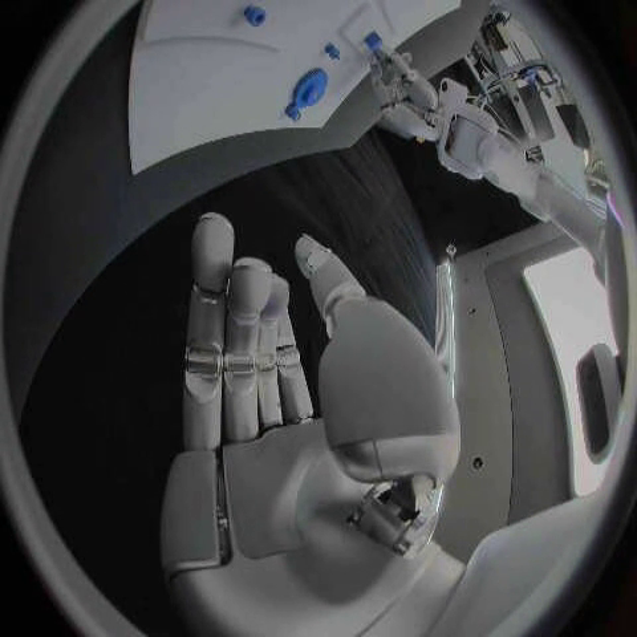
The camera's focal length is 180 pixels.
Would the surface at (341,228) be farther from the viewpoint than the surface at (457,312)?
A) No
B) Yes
A

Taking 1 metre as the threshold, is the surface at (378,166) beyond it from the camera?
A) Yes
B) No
A

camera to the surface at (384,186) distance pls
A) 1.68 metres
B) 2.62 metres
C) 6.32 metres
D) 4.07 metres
A

